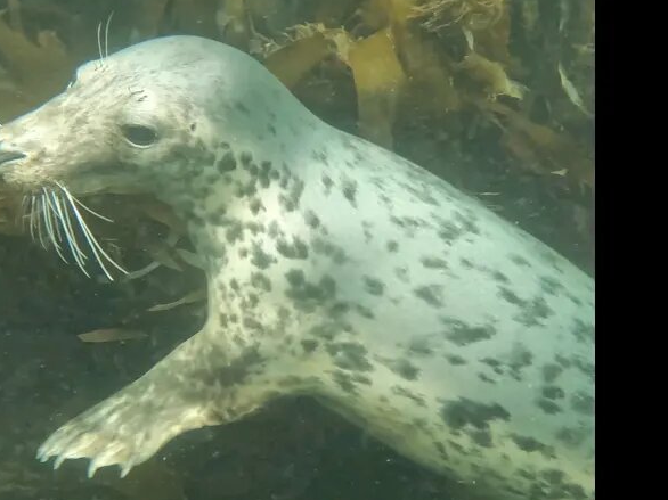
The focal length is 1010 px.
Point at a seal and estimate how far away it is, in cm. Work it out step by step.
Position in the image: (320, 278)
Endpoints: (32, 111), (592, 440)
Size in the image = sqrt((592 - 32)**2 + (440 - 111)**2) = 649 px
Physical size ~ 66.0 cm
Depth = focal length * physical size / size in the image = 1010 * 66.0 / 649 = 102.7 cm
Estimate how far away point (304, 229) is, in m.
1.041
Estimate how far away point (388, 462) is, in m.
0.963
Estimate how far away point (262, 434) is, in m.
0.986
